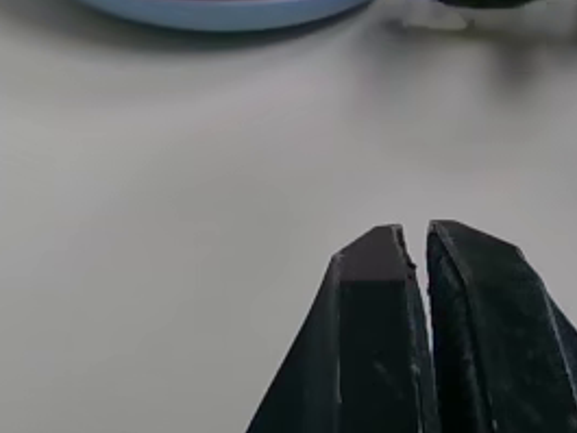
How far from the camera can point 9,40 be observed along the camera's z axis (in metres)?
0.34

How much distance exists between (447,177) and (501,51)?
0.08 m

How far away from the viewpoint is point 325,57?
33.8 centimetres

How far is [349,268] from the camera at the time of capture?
81mm

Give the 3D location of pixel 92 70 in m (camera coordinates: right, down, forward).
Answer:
(-0.074, -0.056, 0.330)

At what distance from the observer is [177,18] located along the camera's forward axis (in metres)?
0.32

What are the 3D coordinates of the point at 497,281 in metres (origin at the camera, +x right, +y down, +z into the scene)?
(0.019, 0.006, 0.078)

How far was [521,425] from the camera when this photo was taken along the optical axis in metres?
0.06

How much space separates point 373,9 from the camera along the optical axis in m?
0.36

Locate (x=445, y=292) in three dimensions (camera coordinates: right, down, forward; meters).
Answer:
(0.015, 0.007, 0.080)

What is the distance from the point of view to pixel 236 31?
33.3cm

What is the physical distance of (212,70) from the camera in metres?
0.33

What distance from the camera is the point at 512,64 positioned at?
1.105 ft
